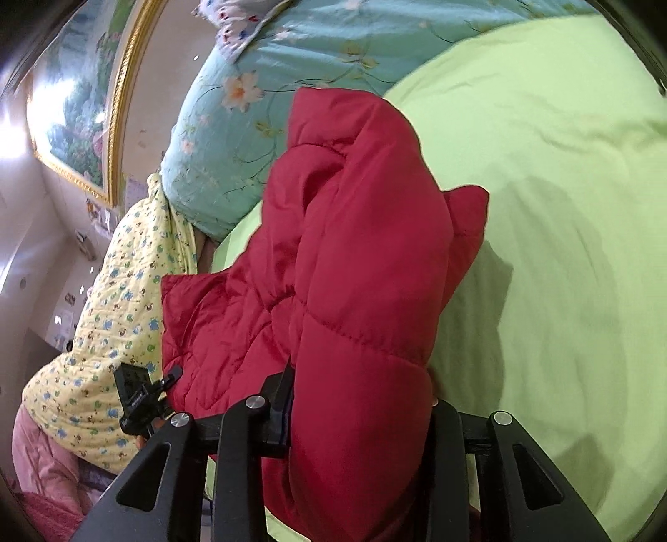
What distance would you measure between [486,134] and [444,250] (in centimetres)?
23.2

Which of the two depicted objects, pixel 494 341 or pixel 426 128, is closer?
pixel 494 341

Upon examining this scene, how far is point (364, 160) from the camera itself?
0.092m

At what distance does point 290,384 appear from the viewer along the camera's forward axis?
9.0 cm

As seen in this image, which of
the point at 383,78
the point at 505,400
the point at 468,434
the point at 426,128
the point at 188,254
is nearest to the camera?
the point at 468,434

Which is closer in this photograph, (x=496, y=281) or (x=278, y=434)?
(x=278, y=434)

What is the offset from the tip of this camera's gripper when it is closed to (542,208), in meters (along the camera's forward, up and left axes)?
(0.009, 0.094, -0.150)

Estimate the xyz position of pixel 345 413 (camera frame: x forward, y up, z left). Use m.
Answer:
(0.065, -0.035, -0.002)

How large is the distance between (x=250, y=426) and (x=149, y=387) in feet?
1.145

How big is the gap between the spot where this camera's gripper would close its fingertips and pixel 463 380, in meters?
0.086

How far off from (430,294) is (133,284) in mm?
858

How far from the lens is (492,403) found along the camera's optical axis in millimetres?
123

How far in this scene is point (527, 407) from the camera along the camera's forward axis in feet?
0.342

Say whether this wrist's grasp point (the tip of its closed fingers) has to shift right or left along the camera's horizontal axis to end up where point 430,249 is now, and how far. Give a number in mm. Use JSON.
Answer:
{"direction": "right", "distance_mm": 28}

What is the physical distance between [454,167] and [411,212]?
0.666 ft

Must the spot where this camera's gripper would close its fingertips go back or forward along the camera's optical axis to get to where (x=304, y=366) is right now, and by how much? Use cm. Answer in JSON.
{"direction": "back", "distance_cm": 5.0}

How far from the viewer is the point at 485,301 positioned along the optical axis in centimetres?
15.7

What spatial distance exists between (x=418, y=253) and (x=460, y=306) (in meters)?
0.116

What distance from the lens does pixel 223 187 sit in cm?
66.0

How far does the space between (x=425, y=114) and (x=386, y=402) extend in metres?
0.379

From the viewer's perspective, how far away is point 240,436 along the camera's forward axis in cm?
6.1

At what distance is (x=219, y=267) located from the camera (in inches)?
31.44

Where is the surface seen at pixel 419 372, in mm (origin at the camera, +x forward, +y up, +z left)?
(71, -26, -24)

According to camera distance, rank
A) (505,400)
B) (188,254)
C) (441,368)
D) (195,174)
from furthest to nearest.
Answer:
(188,254)
(195,174)
(441,368)
(505,400)

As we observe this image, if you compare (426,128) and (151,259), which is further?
(151,259)

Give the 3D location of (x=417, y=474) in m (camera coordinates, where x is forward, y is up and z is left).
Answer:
(0.060, -0.058, -0.024)

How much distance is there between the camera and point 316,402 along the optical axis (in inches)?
2.79
